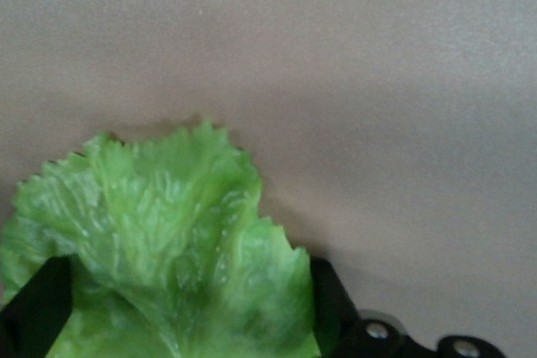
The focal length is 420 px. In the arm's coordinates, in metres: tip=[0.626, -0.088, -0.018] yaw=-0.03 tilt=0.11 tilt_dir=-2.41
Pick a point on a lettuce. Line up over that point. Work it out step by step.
Lettuce: pixel (192, 287)
Spot straight below the gripper: (193, 270)
Error right in the picture: about 0.005 m
Error up in the picture: about 0.015 m (as if seen from straight overhead; perspective puts the point's pixel below the landing spot)
Picture right, in the arm's axes = (cos(yaw), sin(yaw)) = (cos(-0.03), sin(-0.03)) = (1.000, -0.030)
Picture up, in the arm's axes = (-sin(yaw), cos(yaw)) = (0.030, 1.000)
Move = error right * picture right + error up * picture up = 0.005 * (1.000, -0.030) + 0.015 * (0.030, 1.000) = (0.005, 0.015) m
Target = tip + move = (0.626, -0.088) + (0.005, 0.015) = (0.631, -0.073) m
Length of the move = sqrt(0.005^2 + 0.015^2) = 0.016 m
Lined up already (within 0.02 m)? 0.016 < 0.02, so yes
